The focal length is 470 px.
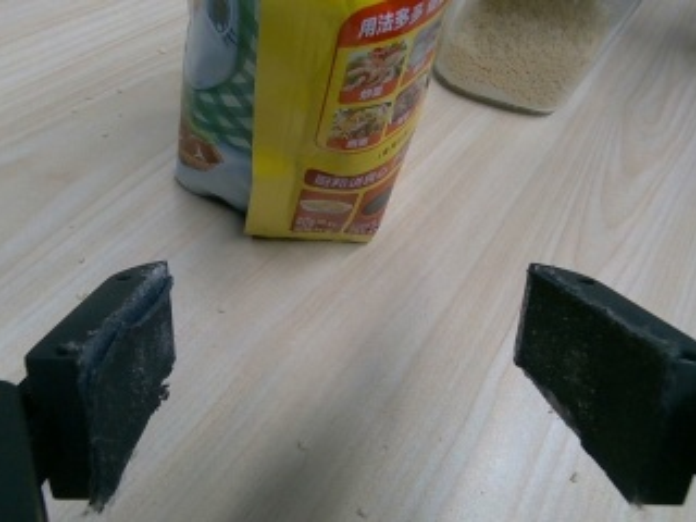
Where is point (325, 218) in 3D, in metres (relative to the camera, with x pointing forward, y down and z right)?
(0.154, -0.014, -0.008)

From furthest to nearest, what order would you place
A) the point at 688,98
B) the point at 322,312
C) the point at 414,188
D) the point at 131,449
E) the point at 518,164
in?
the point at 688,98 > the point at 518,164 > the point at 414,188 > the point at 322,312 > the point at 131,449

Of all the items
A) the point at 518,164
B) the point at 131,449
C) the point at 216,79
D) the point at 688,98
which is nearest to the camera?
the point at 131,449

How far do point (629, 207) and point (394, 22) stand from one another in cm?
17.2

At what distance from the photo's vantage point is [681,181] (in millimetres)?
244

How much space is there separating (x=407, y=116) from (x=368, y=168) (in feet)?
0.06

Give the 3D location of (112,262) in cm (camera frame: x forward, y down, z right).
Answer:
(14.6, 0.0, -7.7)

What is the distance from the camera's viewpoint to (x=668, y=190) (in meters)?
0.24

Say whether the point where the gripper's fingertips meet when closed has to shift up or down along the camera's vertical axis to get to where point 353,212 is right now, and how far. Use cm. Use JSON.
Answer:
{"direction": "up", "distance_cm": 2.3}

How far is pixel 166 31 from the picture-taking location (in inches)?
8.68

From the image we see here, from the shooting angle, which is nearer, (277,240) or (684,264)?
(277,240)

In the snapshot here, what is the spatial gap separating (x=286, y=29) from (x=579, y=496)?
14.8 centimetres

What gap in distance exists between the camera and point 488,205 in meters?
0.20

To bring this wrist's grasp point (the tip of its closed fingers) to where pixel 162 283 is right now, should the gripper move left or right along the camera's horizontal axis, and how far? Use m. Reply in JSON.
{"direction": "left", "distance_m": 0.034}

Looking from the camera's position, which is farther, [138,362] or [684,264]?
[684,264]

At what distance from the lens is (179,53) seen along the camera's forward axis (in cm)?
21.3

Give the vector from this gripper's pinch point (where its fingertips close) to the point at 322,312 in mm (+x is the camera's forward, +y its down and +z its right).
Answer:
(42, 9, -8)

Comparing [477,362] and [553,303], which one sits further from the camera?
[477,362]

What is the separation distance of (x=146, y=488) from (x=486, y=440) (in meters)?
0.10

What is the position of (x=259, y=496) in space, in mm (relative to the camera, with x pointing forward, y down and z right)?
(121, 62, -23)

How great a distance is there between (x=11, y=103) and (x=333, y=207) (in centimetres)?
13.8

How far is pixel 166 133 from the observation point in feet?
0.60

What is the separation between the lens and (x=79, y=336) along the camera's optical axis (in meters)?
0.06

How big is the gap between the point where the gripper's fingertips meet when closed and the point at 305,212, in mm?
44

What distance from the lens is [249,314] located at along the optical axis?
0.489ft

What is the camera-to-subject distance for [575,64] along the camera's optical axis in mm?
224

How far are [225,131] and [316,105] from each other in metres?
0.03
